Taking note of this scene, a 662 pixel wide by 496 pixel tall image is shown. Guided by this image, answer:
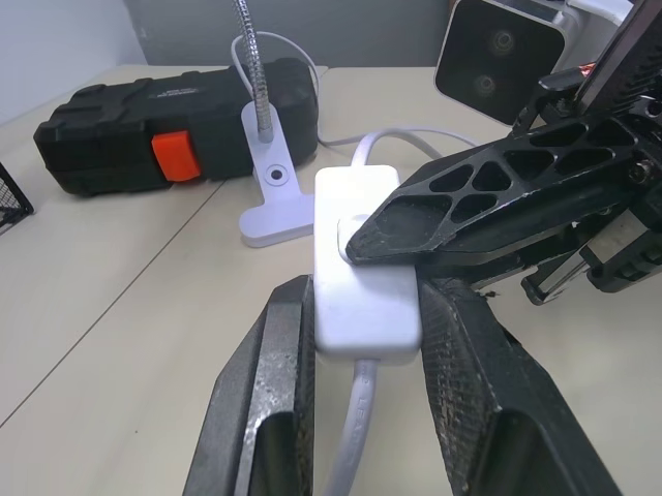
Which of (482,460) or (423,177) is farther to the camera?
(423,177)

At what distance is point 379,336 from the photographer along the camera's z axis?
85 millimetres

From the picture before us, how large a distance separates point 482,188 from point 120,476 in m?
0.21

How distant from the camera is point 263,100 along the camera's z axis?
0.934 feet

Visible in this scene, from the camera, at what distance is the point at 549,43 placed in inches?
5.12

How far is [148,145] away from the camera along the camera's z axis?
14.21 inches

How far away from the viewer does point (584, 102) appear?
0.357 ft

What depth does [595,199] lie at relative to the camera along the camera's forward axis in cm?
9.3

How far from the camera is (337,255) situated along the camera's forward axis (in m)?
0.09

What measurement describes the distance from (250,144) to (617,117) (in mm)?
246

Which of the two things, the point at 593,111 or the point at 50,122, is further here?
the point at 50,122

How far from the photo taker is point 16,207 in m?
0.40

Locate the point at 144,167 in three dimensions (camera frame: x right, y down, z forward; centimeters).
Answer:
(-17.6, -7.6, 37.6)

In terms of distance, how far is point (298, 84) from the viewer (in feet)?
1.22

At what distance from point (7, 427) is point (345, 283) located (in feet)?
0.80

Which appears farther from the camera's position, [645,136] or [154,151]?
[154,151]

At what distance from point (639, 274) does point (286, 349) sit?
96 mm

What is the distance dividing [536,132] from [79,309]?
30.7 centimetres

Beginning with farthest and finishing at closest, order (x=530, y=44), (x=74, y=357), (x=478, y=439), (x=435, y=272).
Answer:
(x=74, y=357)
(x=530, y=44)
(x=435, y=272)
(x=478, y=439)

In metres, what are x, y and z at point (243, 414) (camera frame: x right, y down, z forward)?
(-0.013, 0.025, 0.060)

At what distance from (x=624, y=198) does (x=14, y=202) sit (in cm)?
49.6

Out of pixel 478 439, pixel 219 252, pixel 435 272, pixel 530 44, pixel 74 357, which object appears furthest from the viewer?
pixel 219 252

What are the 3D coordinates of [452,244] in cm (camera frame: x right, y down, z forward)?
(2.6, -0.1, 9.0)
